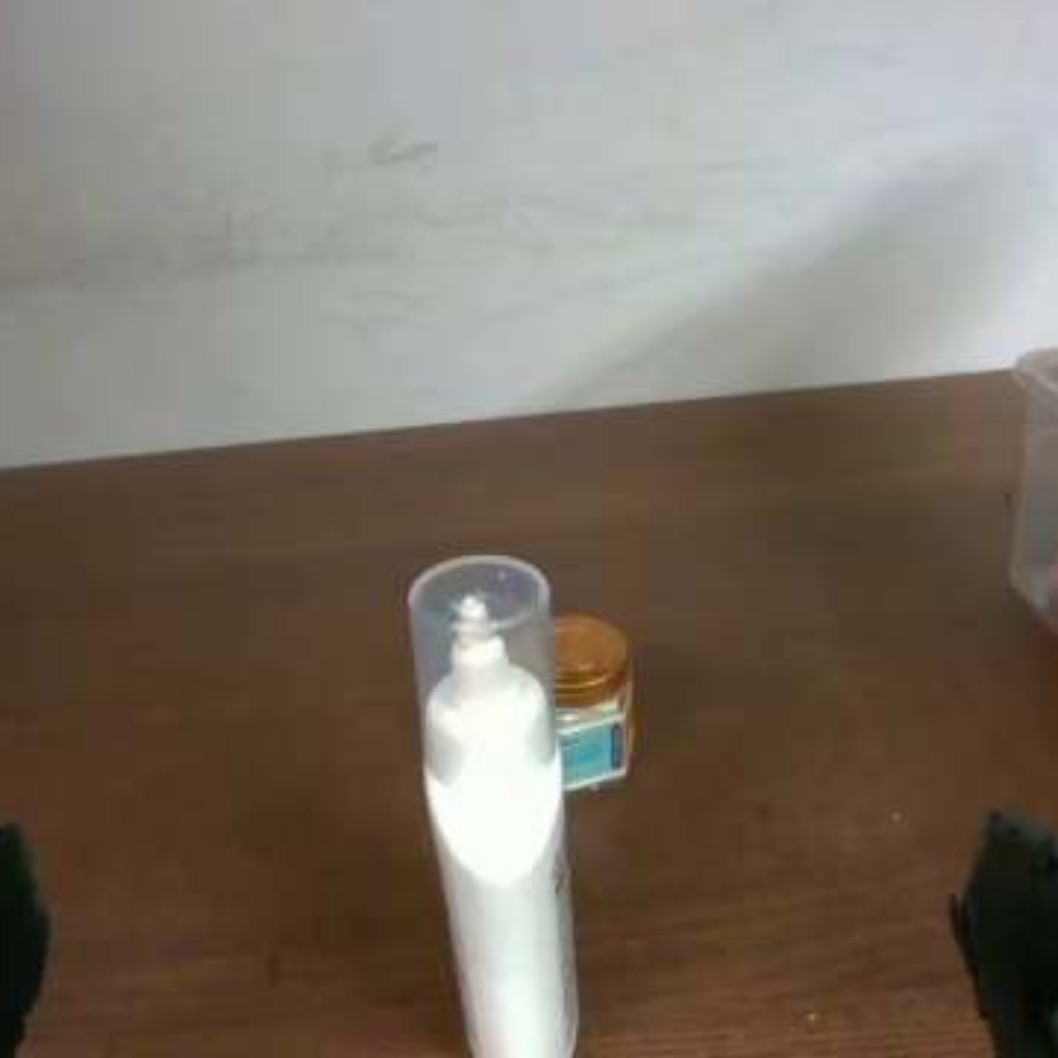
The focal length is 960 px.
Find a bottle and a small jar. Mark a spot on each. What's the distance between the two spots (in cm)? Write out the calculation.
Bottle: at (480, 598), depth ≈ 19.2 cm
Small jar: at (589, 645), depth ≈ 31.8 cm
Gap across the image ≈ 4.0 cm
Depth gap = 31.8 − 19.2 = 12.6 cm
Distance = √(gap across the image² + depth gap²) = √(4.0² + 12.6²) = 13.2 cm
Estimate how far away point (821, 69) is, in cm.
53.9
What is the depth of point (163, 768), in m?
0.367
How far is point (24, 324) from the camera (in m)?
0.590
